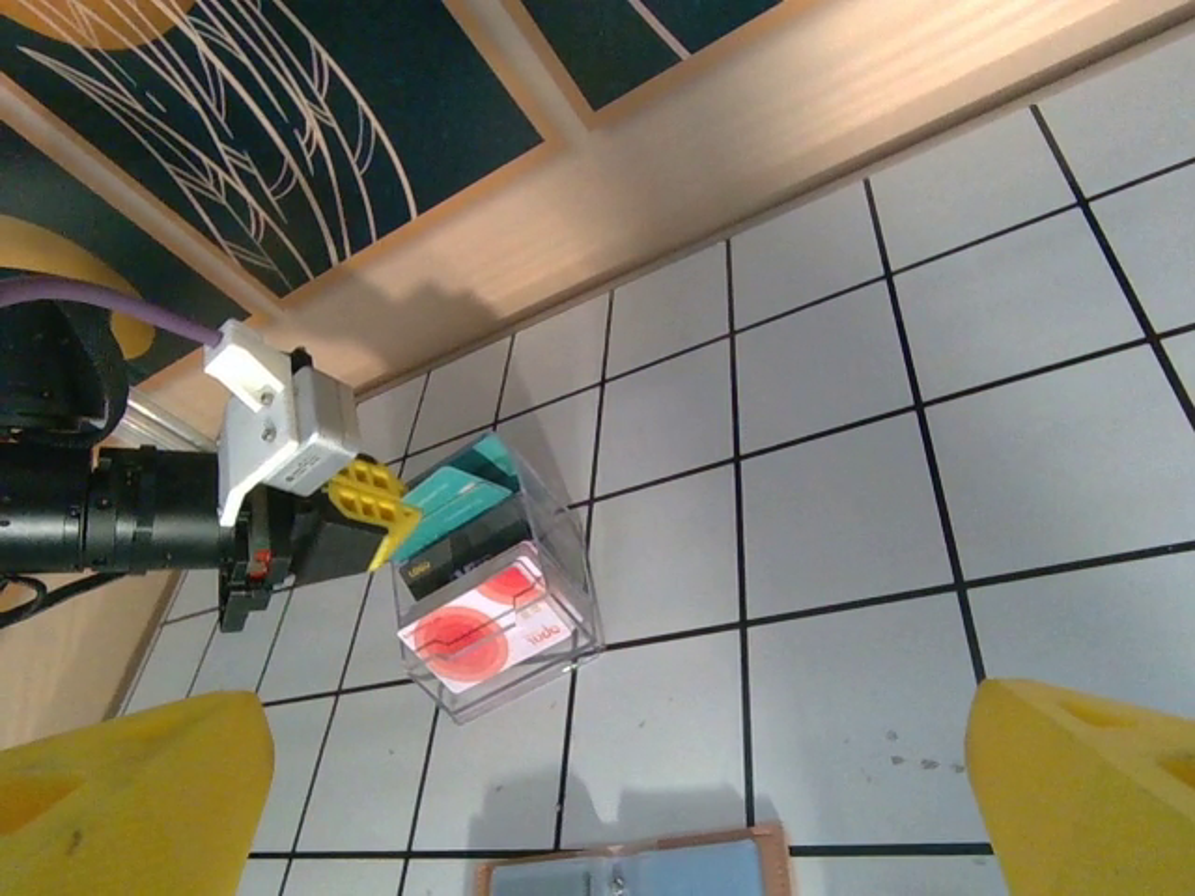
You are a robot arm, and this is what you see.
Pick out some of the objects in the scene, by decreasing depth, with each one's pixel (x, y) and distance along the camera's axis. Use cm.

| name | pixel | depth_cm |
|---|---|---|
| teal card | [480, 476] | 43.2 |
| red and white card | [508, 618] | 40.4 |
| clear plastic box | [525, 613] | 40.2 |

